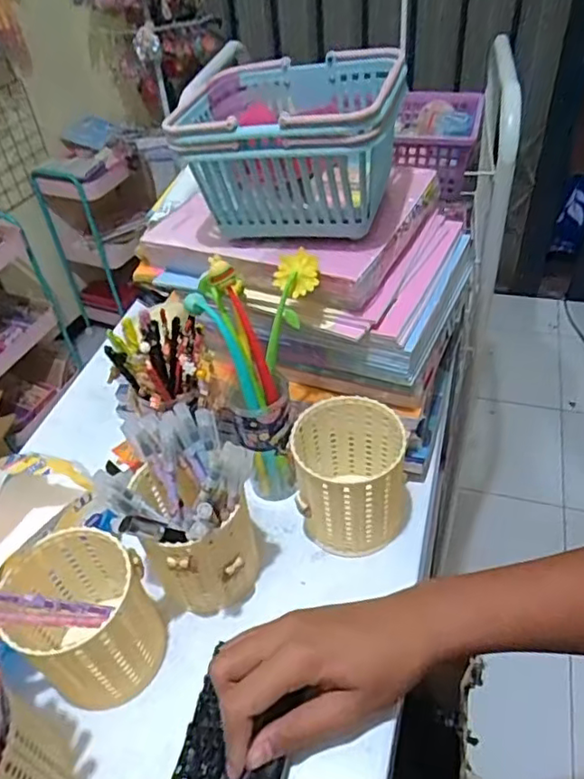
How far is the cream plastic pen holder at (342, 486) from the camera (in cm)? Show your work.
Edge pixels: (351, 397), (352, 557)
Actual size: about 12.8 cm
Size in the image = sqrt((352 - 351)^2 + (557 - 397)^2) = 160 px
Focal length: about 600 px
Distance from the camera = focal length * actual size / size in the image = 600 * 12.8 / 160 = 48.0 cm
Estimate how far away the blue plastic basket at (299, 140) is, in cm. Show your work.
Edge pixels: (163, 131), (394, 131)
Actual size: about 17.8 cm
Size in the image = 394 - 163 = 231 px
Distance from the camera = focal length * actual size / size in the image = 600 * 17.8 / 231 = 46.2 cm
